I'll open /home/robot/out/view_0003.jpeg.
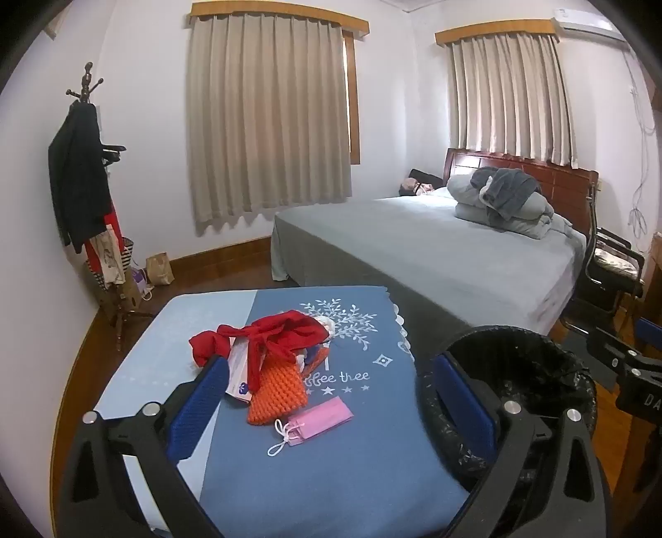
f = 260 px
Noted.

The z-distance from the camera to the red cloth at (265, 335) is 0.32m.
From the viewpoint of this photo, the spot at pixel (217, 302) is 0.60m away.
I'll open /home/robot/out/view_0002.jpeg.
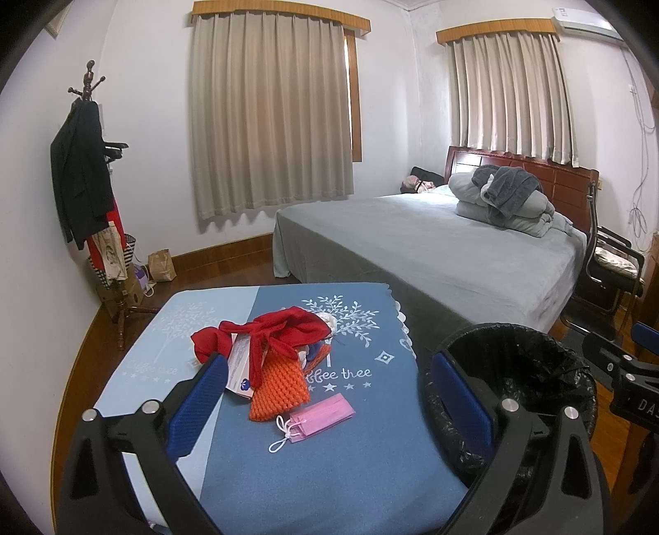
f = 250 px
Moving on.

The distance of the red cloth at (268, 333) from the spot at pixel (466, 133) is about 2.93m.
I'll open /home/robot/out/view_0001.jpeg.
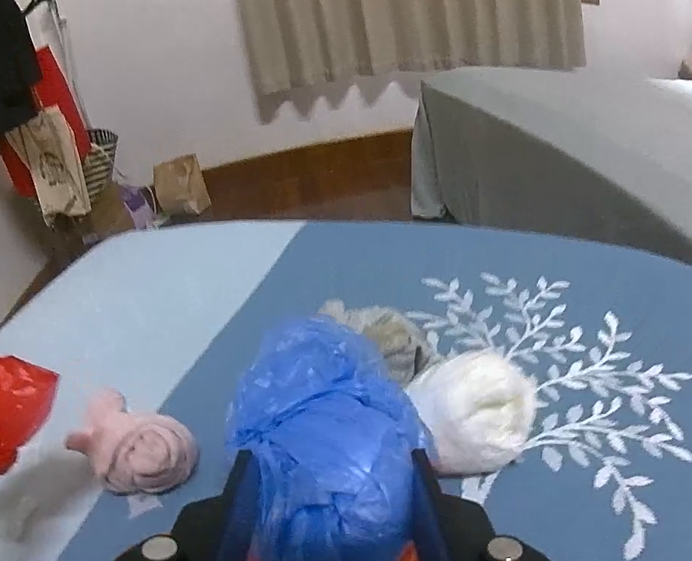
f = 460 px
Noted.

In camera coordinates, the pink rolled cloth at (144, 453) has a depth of 0.17m.
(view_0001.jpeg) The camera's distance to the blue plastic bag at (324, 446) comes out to 0.11m.
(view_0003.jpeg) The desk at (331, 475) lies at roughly 0.24m from the camera.
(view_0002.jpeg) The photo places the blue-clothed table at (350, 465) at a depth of 0.24m.
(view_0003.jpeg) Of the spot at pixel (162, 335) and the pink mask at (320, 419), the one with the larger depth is the spot at pixel (162, 335).
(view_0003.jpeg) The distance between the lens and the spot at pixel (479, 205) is 1.42m.
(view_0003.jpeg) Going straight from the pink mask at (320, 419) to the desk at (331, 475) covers 0.08m.
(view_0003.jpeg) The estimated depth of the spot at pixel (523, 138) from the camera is 1.58m.
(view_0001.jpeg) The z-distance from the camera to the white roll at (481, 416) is 0.16m.
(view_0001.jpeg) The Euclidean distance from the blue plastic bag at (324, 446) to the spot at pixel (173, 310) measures 0.24m.
